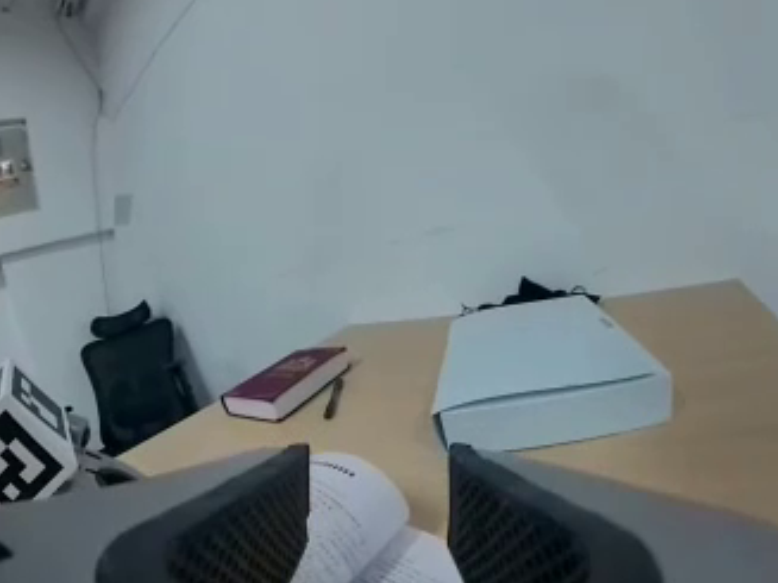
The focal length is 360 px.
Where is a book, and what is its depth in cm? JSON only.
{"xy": [267, 398], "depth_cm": 56.8}
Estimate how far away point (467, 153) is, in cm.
76.9
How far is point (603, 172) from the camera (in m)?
0.629
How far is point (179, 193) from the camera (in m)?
1.452
